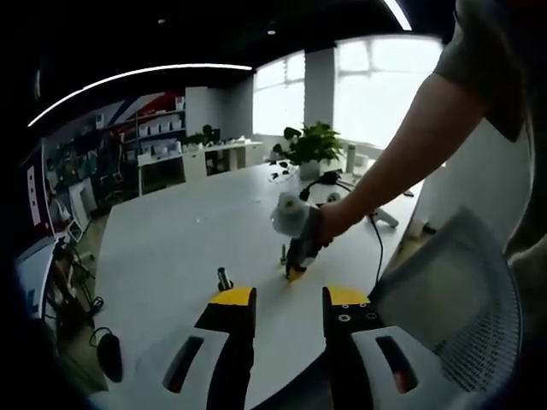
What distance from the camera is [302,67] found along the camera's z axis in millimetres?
2764

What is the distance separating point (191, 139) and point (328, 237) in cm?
354.5

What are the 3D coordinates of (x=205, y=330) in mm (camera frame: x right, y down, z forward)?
(-35, 53, 60)

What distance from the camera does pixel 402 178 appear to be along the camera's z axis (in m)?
0.220

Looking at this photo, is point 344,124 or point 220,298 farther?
point 344,124

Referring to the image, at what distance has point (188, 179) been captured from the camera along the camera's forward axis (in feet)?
9.081

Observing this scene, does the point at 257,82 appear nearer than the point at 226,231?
No

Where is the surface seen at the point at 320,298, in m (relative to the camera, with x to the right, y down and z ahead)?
(0.069, 0.183, 0.333)

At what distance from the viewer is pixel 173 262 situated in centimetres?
40.5

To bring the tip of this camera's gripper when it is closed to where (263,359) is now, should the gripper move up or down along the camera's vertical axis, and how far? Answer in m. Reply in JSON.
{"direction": "down", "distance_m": 0.190}

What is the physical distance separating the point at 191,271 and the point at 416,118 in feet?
1.752

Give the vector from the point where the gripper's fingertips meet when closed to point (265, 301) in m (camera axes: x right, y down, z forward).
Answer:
(-0.039, 0.135, 0.201)

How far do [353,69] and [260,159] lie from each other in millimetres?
2411

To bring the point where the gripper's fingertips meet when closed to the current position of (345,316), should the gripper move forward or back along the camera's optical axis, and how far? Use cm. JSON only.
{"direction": "back", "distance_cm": 4.8}

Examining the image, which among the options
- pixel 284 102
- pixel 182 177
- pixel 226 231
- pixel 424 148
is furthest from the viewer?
pixel 284 102

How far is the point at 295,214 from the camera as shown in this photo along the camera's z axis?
28.4cm

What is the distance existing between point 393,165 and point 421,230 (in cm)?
240.5

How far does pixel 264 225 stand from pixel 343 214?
0.347 metres

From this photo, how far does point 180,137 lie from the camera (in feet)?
14.749

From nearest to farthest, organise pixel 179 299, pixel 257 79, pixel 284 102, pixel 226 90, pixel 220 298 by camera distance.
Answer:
pixel 220 298 → pixel 179 299 → pixel 284 102 → pixel 257 79 → pixel 226 90

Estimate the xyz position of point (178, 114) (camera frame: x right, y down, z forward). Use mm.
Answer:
(-3307, -2889, 4268)

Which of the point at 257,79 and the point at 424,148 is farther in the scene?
the point at 257,79

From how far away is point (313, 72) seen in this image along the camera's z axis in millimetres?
2447

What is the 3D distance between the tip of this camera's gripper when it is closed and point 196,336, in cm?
7.8

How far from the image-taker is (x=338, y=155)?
1.080 metres

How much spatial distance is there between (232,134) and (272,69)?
2.449 m

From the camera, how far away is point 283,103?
3.415 metres
